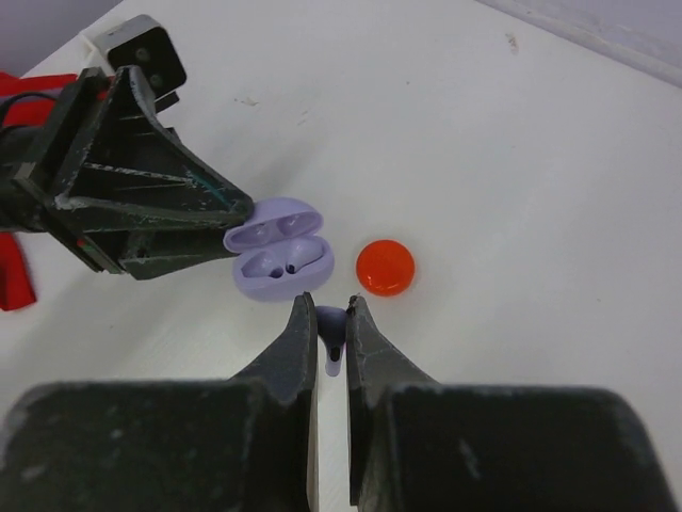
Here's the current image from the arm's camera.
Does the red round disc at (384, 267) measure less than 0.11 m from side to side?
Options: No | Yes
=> Yes
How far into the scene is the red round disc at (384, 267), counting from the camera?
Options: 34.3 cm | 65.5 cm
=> 34.3 cm
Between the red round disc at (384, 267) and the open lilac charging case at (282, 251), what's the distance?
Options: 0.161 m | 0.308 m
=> 0.161 m
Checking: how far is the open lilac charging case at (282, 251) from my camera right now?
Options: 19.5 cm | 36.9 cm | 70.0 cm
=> 19.5 cm
